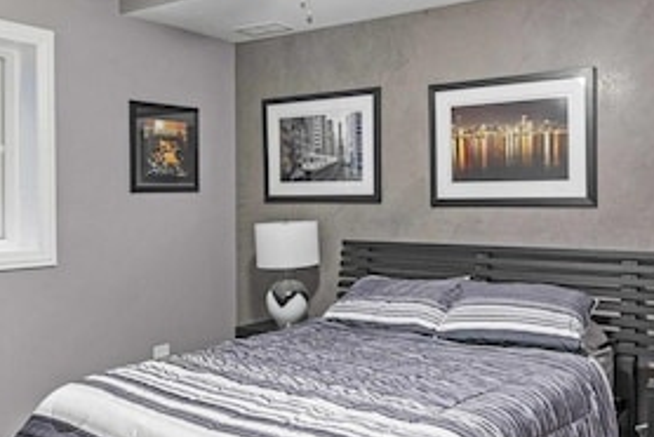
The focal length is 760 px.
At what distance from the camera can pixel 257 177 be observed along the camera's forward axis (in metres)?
5.26

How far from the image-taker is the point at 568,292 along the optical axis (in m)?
3.70

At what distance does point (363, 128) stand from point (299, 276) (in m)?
1.10

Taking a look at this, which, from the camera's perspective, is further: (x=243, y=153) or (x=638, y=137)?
(x=243, y=153)

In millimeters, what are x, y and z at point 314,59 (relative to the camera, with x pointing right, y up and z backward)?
(-83, 1035, -4964)

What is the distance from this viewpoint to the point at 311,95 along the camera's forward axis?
4961 millimetres

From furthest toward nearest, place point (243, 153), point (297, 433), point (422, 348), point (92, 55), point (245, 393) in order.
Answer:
point (243, 153) > point (92, 55) > point (422, 348) > point (245, 393) > point (297, 433)

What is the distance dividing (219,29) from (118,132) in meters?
0.97

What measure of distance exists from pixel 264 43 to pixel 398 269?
6.02 feet

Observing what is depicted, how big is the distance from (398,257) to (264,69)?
164 centimetres

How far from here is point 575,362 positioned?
10.4ft

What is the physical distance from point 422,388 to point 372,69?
8.19 ft

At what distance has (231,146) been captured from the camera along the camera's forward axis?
5349 mm

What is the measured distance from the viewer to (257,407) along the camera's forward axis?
249 centimetres

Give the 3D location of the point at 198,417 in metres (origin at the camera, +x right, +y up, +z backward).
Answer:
(-0.40, -0.63, -2.40)

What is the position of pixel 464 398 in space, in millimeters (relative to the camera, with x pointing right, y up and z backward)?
(474, -619, -2620)

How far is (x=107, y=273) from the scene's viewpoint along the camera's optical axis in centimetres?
446

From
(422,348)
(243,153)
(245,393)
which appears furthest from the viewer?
(243,153)

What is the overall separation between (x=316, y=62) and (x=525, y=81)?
4.75 feet

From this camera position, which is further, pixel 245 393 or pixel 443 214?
pixel 443 214

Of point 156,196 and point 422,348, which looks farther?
point 156,196

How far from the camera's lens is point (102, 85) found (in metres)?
4.39

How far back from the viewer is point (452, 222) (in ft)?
14.5
